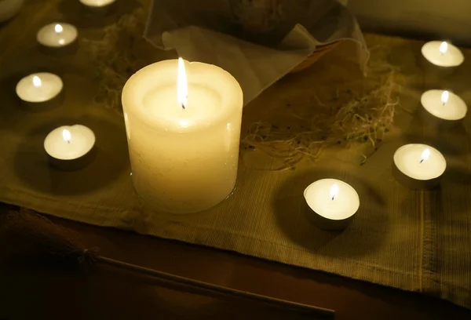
how wide the lit tealight seen at (x=331, y=203) is?

3.8 cm

Can you estimate how wide the large white pillar candle seen at (x=182, y=135) actually is?

7.3 cm

width of the wooden stick seen at (x=219, y=289)?

0.3 cm

camera to the wooden stick seen at (x=219, y=289) distance pls

48.9 cm

